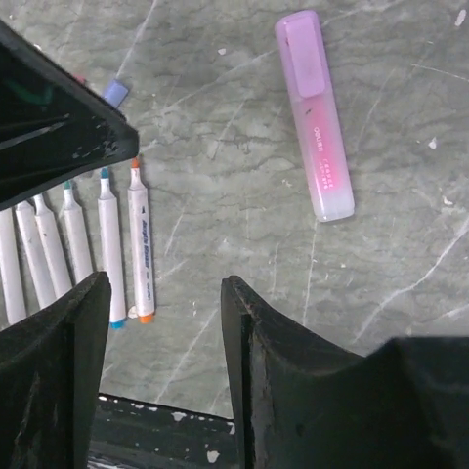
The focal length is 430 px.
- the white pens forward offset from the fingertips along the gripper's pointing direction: 9.7 centimeters
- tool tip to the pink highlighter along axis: 12.1 centimeters
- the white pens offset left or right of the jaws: Left: 6.8 centimeters
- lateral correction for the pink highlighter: Right: 8.0 centimeters
